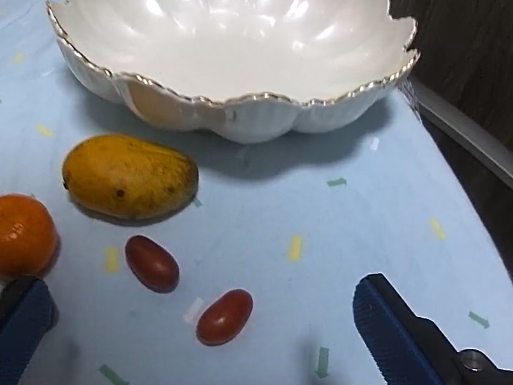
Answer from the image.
If the image were mirrored left to right before planning, on which side, left or right, would the mango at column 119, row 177 appear?
1. right
2. left
Answer:
1
Suppose the image is cut in two down the middle and only the right piece is saved. Is the mango in the saved piece?
1. no
2. yes
Answer:
1
